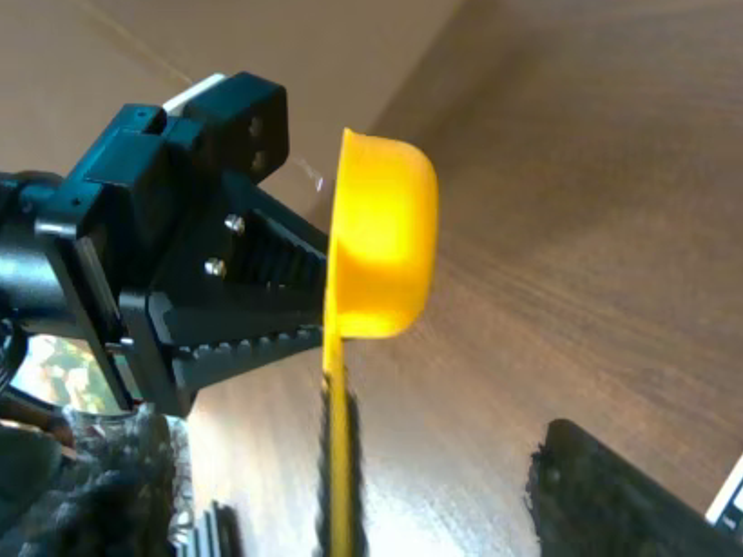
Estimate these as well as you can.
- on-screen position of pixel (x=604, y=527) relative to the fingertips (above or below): Below.
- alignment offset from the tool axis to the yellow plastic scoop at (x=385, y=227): Right by 6 mm, up by 5 mm.
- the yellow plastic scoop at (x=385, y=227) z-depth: 160 mm.
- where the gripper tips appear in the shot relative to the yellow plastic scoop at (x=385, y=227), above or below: Below.
